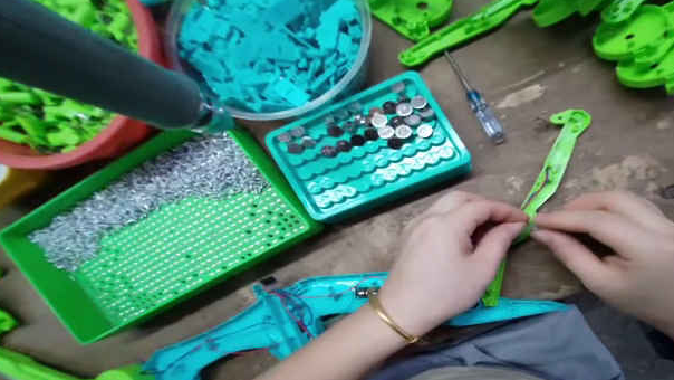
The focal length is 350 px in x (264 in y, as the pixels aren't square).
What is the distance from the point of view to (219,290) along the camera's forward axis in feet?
1.120

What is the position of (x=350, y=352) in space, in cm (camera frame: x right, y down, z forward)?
(0.5, 12.2, 19.1)

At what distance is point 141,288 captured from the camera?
36.7 centimetres

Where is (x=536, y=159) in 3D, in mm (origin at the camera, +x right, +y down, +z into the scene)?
(152, -34, 256)

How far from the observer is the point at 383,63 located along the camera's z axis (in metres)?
0.316

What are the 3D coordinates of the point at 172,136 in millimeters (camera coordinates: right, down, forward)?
(-124, -51, 348)

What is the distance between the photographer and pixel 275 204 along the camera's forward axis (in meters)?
0.325

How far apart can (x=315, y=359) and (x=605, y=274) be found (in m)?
0.188

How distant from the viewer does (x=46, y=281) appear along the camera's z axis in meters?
0.377

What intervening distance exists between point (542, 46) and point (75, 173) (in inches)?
16.50

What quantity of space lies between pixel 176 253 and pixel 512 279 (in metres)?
0.293

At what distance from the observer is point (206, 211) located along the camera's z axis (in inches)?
13.74

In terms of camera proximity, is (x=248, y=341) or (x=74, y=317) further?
(x=74, y=317)

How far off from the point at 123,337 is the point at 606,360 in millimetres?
507

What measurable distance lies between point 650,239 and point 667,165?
118 millimetres

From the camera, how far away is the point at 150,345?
374 mm

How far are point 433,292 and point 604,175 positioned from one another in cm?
17.9

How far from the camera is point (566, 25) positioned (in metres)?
0.262

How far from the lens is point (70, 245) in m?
0.394
